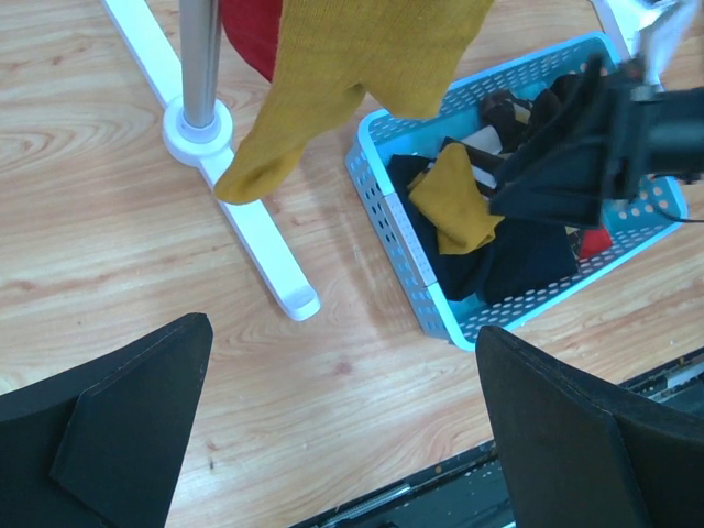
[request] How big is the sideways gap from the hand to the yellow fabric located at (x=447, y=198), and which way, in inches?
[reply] Right by 3.6 inches.
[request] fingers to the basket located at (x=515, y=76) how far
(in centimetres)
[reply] 39.4 centimetres.
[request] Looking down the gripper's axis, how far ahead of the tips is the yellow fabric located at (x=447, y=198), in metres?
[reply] 0.242 metres.
